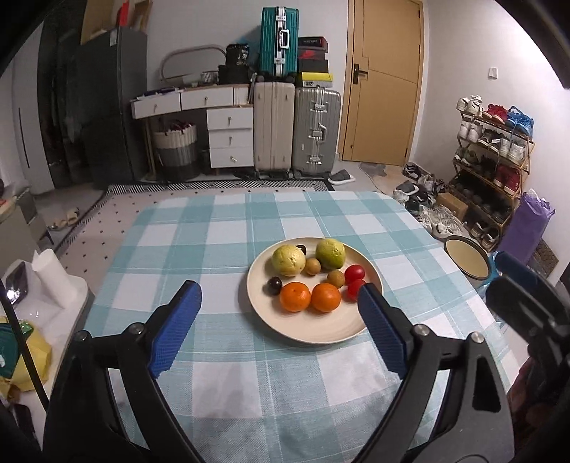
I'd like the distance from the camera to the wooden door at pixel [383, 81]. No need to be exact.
1.9 m.
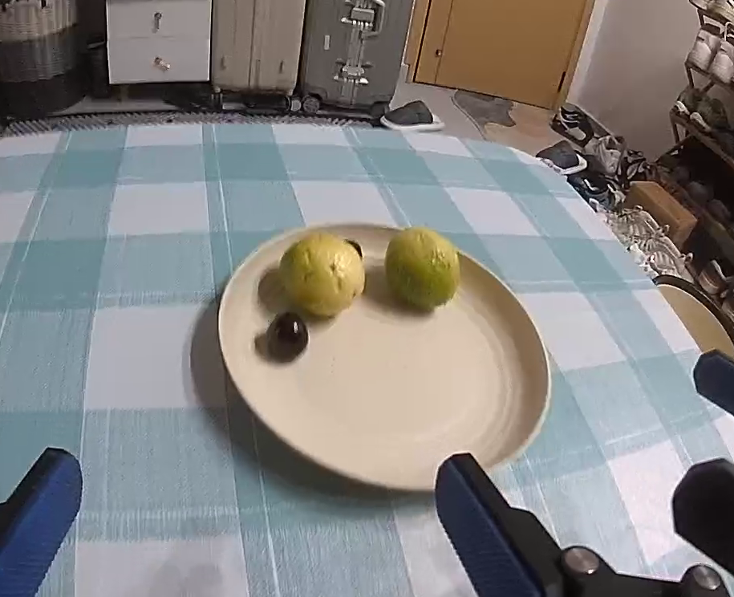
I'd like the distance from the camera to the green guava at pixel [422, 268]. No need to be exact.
0.3 m.
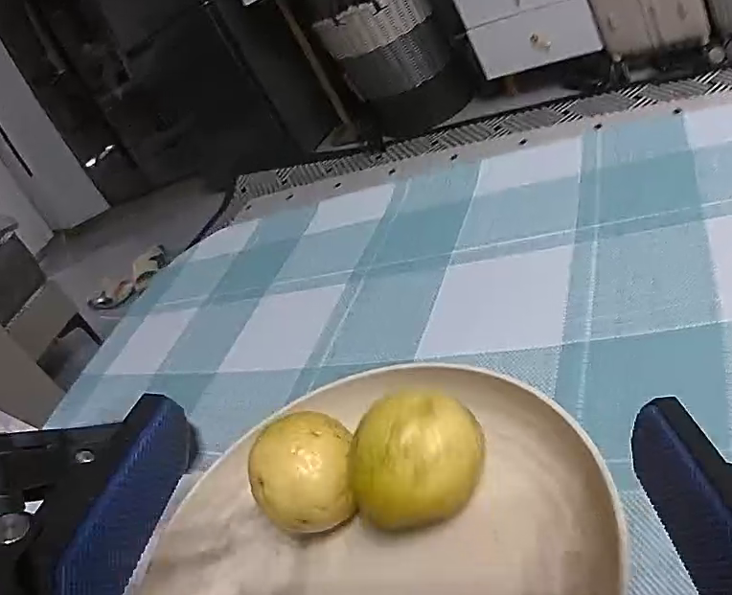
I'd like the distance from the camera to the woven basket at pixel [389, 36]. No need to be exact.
1.7 m.
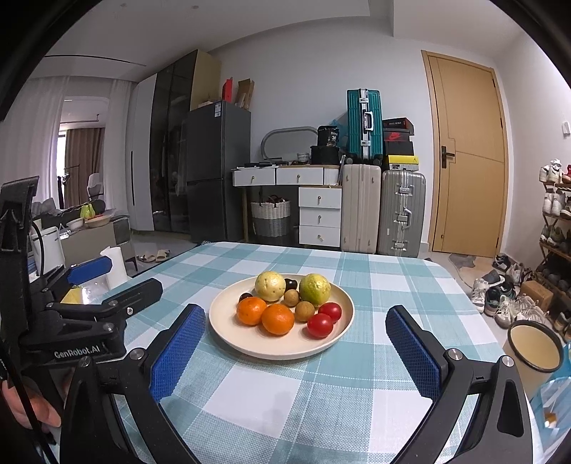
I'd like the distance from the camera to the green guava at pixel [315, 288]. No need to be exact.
0.3 m.
